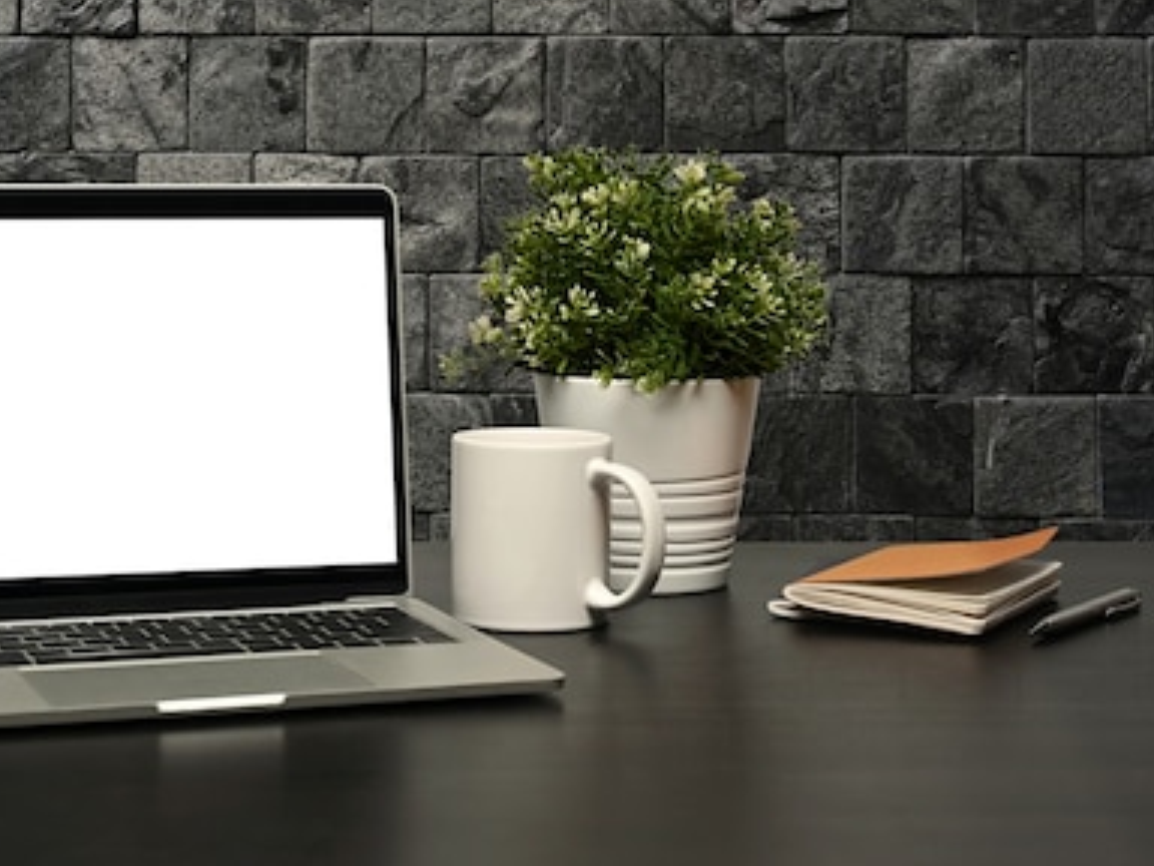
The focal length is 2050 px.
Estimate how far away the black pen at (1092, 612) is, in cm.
120.6
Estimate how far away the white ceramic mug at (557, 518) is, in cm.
116.8
